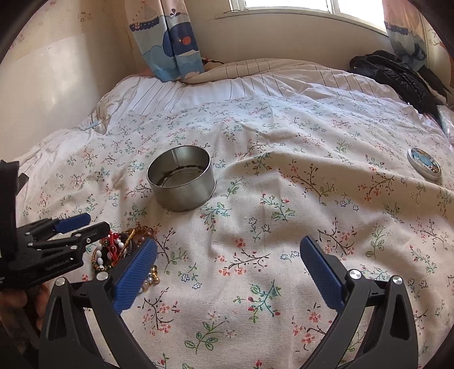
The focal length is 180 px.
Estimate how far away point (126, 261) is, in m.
0.077
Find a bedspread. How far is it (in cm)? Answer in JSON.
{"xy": [315, 162], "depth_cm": 21.5}
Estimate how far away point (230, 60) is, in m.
0.859
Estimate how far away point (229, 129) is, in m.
0.352
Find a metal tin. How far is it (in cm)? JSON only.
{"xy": [180, 176], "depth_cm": 29.4}
